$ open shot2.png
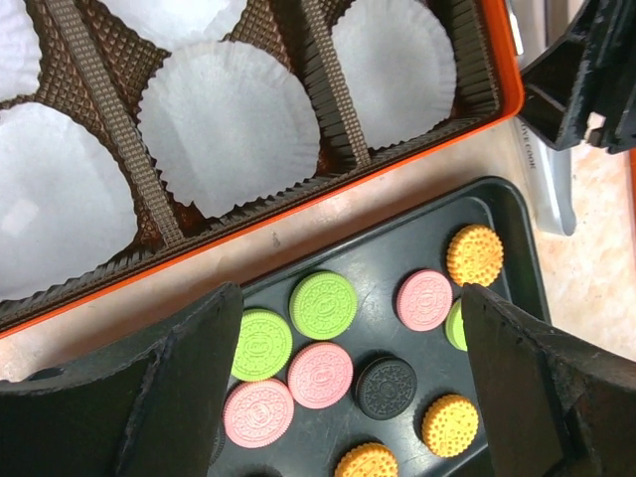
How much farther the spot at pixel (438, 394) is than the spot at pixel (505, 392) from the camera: 22.3 cm.
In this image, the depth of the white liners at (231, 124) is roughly 24.1 cm.
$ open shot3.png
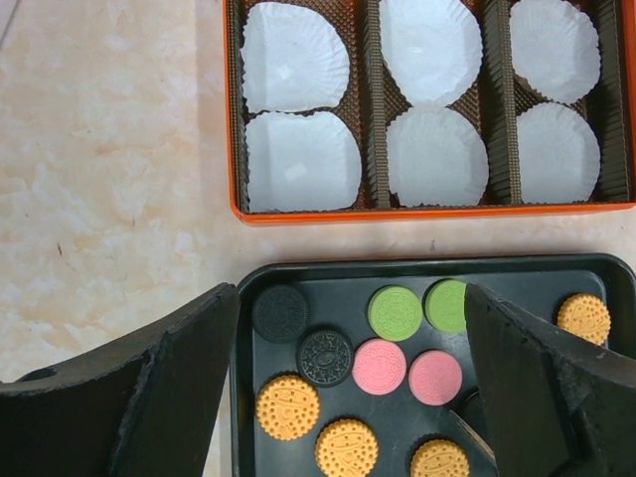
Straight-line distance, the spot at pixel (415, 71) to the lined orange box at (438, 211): 13.3 cm.
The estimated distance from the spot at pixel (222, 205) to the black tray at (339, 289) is 11.4 cm.
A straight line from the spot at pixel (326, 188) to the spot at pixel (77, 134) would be 19.4 cm long.
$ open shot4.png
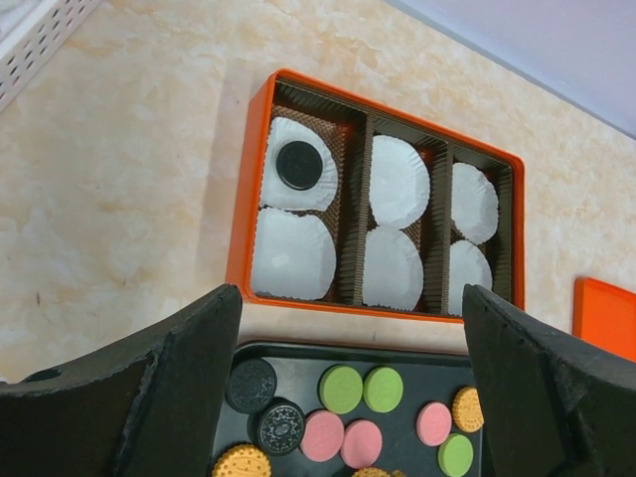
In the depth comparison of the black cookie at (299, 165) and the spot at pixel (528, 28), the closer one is the black cookie at (299, 165).
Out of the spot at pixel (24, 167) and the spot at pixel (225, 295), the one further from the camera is the spot at pixel (24, 167).
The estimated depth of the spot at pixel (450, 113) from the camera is 53.4 cm.
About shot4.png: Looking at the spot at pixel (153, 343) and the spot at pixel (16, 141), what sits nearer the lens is the spot at pixel (153, 343).
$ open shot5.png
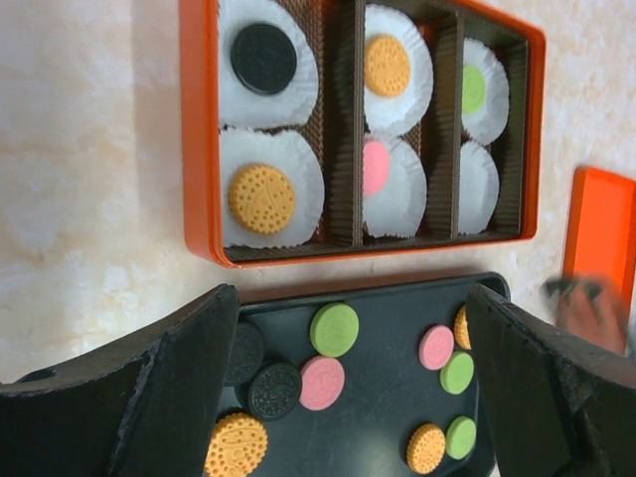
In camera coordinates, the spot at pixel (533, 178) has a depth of 40.7 cm.
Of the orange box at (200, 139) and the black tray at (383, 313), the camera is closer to the orange box.
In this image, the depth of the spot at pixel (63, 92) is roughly 24.8 cm.
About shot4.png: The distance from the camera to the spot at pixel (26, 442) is 5.6 cm.
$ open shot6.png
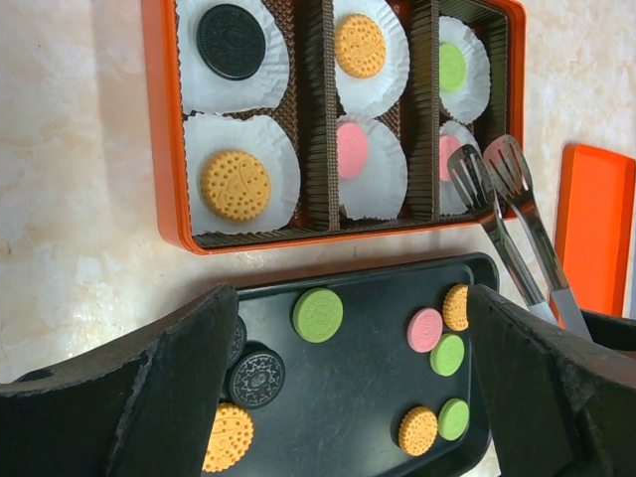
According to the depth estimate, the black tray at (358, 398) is 39.2 cm from the camera.
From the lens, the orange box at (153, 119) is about 26.9 cm away.
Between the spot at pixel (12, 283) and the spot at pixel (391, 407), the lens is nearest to the spot at pixel (12, 283).
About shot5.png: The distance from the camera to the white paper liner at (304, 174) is 32.0 cm.
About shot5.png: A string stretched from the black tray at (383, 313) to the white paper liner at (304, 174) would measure 15.2 cm.
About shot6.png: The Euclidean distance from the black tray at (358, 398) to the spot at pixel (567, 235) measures 37.2 cm.
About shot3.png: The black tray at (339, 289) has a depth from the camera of 34.8 cm.
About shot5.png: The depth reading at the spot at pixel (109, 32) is 25.7 cm.
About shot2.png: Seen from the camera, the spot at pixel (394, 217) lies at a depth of 26.8 cm.
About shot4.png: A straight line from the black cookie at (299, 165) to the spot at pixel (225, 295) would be 29.2 cm long.
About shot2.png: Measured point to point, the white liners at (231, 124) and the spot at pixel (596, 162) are 31.3 cm apart.
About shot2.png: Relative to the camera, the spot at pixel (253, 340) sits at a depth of 26.3 cm.
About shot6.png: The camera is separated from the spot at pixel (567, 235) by 55.4 cm.
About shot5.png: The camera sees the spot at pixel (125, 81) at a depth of 26.3 cm.
